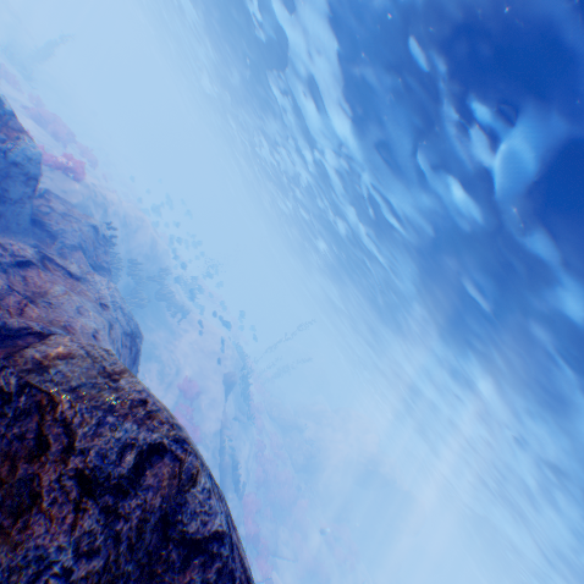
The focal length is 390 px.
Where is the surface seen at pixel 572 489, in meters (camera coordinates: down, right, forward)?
(7.32, 10.32, 15.24)

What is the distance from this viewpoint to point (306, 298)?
63.3 metres

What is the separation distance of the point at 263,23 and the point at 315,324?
58.6 metres

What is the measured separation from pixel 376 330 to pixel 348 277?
4671mm

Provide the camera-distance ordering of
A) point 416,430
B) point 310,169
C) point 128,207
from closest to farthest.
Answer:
point 128,207
point 310,169
point 416,430

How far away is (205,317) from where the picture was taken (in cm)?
3399

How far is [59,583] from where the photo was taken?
163 cm

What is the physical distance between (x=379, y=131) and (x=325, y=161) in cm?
651

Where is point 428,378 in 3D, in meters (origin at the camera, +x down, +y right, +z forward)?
(5.25, 8.20, 24.45)

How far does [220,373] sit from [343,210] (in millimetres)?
12085

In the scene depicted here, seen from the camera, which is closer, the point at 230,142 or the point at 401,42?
the point at 401,42

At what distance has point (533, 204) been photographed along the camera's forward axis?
356 inches

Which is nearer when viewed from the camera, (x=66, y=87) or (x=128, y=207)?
(x=128, y=207)

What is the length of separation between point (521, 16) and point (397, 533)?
44403mm

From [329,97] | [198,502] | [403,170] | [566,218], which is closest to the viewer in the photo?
[198,502]

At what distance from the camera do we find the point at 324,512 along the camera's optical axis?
104 ft

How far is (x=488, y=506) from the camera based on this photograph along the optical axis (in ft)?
95.0

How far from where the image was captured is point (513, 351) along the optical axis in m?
13.4

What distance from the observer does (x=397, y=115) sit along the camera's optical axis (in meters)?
11.7

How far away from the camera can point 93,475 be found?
74.7 inches

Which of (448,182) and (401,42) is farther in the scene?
(448,182)

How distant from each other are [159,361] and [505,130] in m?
16.7

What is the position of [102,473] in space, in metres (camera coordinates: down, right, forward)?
(0.92, -0.97, 1.93)
